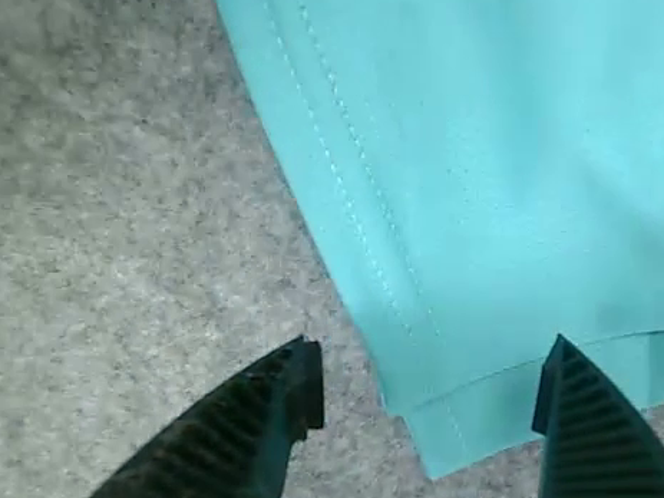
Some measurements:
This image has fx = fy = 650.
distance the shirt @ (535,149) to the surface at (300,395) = 0.074m
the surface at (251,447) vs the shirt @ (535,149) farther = The shirt @ (535,149)
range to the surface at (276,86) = 0.132m
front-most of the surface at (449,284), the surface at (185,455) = The surface at (185,455)
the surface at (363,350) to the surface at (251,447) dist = 0.056m
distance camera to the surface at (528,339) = 0.158m
